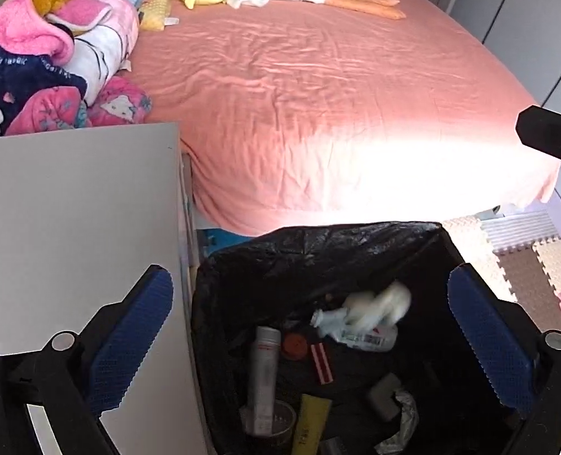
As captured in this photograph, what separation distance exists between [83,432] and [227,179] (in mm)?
794

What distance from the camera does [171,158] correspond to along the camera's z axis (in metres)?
0.314

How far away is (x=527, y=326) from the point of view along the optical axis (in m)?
0.068

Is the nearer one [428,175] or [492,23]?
[428,175]

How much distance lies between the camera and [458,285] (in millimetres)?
97

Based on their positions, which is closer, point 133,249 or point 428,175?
point 133,249

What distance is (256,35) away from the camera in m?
1.025

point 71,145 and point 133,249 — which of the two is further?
point 71,145

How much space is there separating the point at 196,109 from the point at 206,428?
708 millimetres

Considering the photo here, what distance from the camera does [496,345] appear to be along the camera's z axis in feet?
0.238

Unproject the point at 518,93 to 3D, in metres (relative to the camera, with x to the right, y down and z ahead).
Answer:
(1.015, -0.546, 1.113)

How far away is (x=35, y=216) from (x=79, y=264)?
0.240 feet

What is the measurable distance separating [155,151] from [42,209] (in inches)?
5.04

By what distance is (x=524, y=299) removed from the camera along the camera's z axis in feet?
3.698

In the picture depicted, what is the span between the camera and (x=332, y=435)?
1.441 ft

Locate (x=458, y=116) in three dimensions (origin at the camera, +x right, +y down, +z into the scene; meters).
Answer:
(0.569, -0.346, 0.941)

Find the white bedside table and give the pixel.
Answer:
[8,217]

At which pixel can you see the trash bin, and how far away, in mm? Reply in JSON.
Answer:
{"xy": [223, 272], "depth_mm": 373}

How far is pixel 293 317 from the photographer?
52.6 cm
